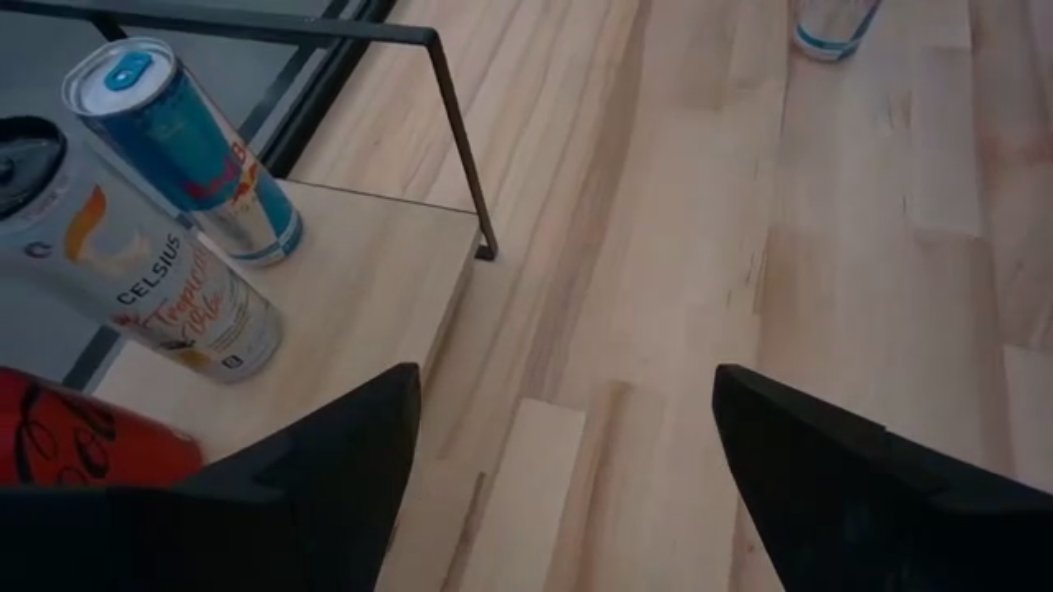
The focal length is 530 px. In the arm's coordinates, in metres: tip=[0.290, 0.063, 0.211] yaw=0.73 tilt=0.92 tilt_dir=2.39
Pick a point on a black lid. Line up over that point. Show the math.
Black lid: pixel (30, 137)
Spot straight below the gripper: (596, 547)
Gap right in the image ≈ -0.200 m
Gap up in the image ≈ 0.115 m
Image right, in the arm's axes = (cos(yaw), sin(yaw)) = (cos(0.73), sin(0.73)) = (0.745, 0.667)
Image up, in the arm's axes = (-sin(yaw), cos(yaw)) = (-0.667, 0.745)
Move = gap right × image right + gap up × image up = -0.200 × (0.745, 0.667) + 0.115 × (-0.667, 0.745) = (-0.226, -0.048) m
Goal = tip + move = (0.290, 0.063) + (-0.226, -0.048) = (0.064, 0.015) m
Distance to move = √((-0.226)² + (-0.048)²) = 0.231 m
Lined up before the move (within 0.02 m)? 0.231 ≥ 0.02, so no
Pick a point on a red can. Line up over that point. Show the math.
Red can: pixel (78, 441)
Spot straight below the gripper: (596, 547)
Gap right in the image ≈ -0.205 m
Gap up in the image ≈ 0.024 m
Image right, in the arm's axes = (cos(yaw), sin(yaw)) = (cos(0.73), sin(0.73)) = (0.745, 0.667)
Image up, in the arm's axes = (-sin(yaw), cos(yaw)) = (-0.667, 0.745)
Move = gap right × image right + gap up × image up = -0.205 × (0.745, 0.667) + 0.024 × (-0.667, 0.745) = (-0.169, -0.119) m
Goal = tip + move = (0.290, 0.063) + (-0.169, -0.119) = (0.121, -0.056) m
Distance to move = √((-0.169)² + (-0.119)²) = 0.207 m
Lined up before the move (within 0.02 m)? 0.207 ≥ 0.02, so no
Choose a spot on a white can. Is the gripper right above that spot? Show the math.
White can: pixel (92, 244)
Spot straight below the gripper: (596, 547)
Gap right in the image ≈ -0.186 m
Gap up in the image ≈ 0.086 m
Image right, in the arm's axes = (cos(yaw), sin(yaw)) = (cos(0.73), sin(0.73)) = (0.745, 0.667)
Image up, in the arm's axes = (-sin(yaw), cos(yaw)) = (-0.667, 0.745)
Move = gap right × image right + gap up × image up = -0.186 × (0.745, 0.667) + 0.086 × (-0.667, 0.745) = (-0.196, -0.060) m
Goal = tip + move = (0.290, 0.063) + (-0.196, -0.060) = (0.094, 0.003) m
Distance to move = √((-0.196)² + (-0.060)²) = 0.205 m
Lined up (within 0.02 m)? 0.205 ≥ 0.02, so no
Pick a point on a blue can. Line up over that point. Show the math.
Blue can: pixel (134, 96)
Spot straight below the gripper: (596, 547)
Gap right in the image ≈ -0.195 m
Gap up in the image ≈ 0.163 m
Image right, in the arm's axes = (cos(yaw), sin(yaw)) = (cos(0.73), sin(0.73)) = (0.745, 0.667)
Image up, in the arm's axes = (-sin(yaw), cos(yaw)) = (-0.667, 0.745)
Move = gap right × image right + gap up × image up = -0.195 × (0.745, 0.667) + 0.163 × (-0.667, 0.745) = (-0.254, -0.009) m
Goal = tip + move = (0.290, 0.063) + (-0.254, -0.009) = (0.036, 0.054) m
Distance to move = √((-0.254)² + (-0.009)²) = 0.254 m
Lined up before the move (within 0.02 m)? 0.254 ≥ 0.02, so no
